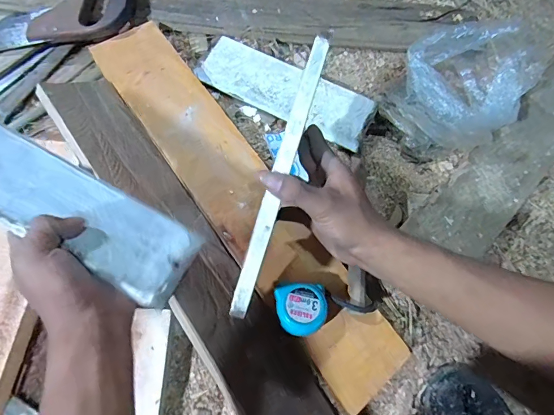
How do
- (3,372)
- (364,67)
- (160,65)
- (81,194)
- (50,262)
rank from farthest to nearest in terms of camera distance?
1. (364,67)
2. (160,65)
3. (3,372)
4. (81,194)
5. (50,262)

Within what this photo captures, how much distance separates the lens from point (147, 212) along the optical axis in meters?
0.34

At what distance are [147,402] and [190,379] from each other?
0.187 ft

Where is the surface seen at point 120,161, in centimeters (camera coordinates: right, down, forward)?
(-19.4, -5.6, 46.4)

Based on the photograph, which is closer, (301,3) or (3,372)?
(3,372)

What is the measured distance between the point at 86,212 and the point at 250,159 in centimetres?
23.6

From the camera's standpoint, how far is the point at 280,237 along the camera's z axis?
0.48 metres

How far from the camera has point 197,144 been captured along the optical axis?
50.1cm

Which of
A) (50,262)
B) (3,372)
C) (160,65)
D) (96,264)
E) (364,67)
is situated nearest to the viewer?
(50,262)

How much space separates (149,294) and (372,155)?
1.213 feet

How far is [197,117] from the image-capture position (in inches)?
20.11

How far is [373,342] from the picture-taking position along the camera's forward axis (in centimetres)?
44.4

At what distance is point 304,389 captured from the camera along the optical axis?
440mm

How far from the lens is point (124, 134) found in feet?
1.60

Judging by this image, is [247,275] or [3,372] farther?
[3,372]

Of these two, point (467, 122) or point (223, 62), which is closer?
point (467, 122)

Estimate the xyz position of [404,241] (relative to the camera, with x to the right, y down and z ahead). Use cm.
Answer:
(11.4, 3.0, 33.7)

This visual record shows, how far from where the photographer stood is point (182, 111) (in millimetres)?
511

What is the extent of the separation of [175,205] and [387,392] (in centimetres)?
34.7

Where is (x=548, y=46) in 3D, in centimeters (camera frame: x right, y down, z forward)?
(46.7, -27.8, 65.0)

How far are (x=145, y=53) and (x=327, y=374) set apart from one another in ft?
1.60

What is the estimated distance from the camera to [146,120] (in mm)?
497

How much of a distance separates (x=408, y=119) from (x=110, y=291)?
0.42 meters
